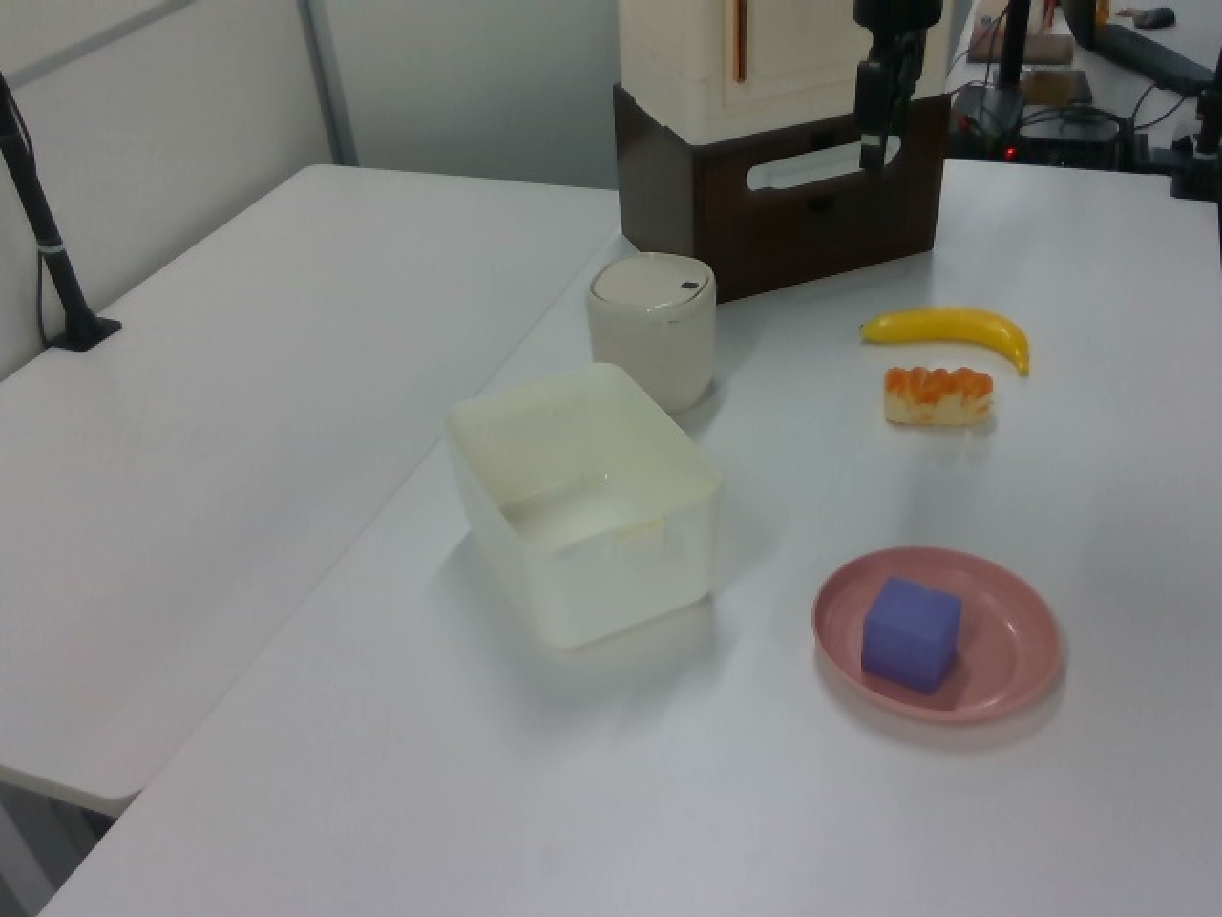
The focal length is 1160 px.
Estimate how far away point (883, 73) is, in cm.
97.5
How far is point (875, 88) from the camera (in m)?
0.99
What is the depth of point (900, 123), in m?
1.10
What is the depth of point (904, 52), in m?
1.01
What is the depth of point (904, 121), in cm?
110.0
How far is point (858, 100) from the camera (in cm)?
99.9
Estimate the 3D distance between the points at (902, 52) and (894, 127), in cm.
10.6
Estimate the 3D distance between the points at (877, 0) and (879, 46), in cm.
3.8
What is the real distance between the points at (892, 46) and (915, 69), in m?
0.07
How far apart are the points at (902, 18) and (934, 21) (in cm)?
3.3
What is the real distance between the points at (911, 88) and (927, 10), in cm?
11.0
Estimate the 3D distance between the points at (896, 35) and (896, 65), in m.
0.03
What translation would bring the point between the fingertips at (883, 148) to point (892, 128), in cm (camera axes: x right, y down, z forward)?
1.4, -2.4, 2.2
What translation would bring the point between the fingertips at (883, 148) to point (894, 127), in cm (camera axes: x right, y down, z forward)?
1.6, -2.5, 2.0
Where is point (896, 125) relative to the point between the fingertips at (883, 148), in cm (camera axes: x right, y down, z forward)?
1.7, -2.7, 1.8
